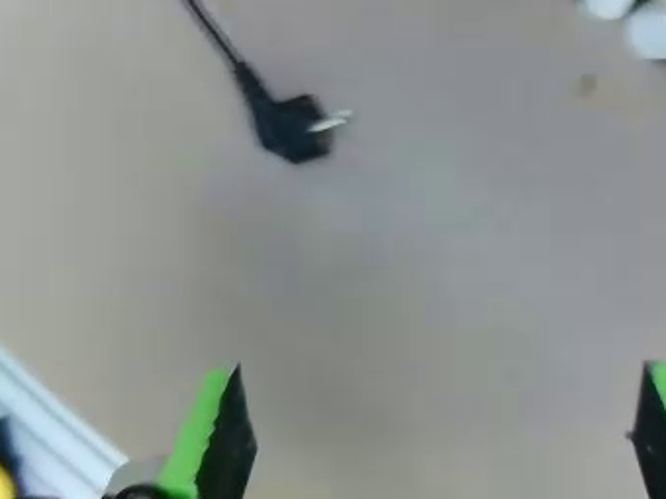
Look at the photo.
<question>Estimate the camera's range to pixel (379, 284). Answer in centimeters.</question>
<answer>41.2 cm.</answer>
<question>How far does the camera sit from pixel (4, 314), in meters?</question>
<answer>It's 0.420 m away.</answer>
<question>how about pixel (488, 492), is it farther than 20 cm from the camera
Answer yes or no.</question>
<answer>Yes</answer>
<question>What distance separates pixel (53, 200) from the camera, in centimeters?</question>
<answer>That's 41.8 cm.</answer>
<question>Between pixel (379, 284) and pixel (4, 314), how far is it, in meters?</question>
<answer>Approximately 0.236 m.</answer>
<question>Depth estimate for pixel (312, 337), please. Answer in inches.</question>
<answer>Roughly 16.3 in from the viewpoint.</answer>
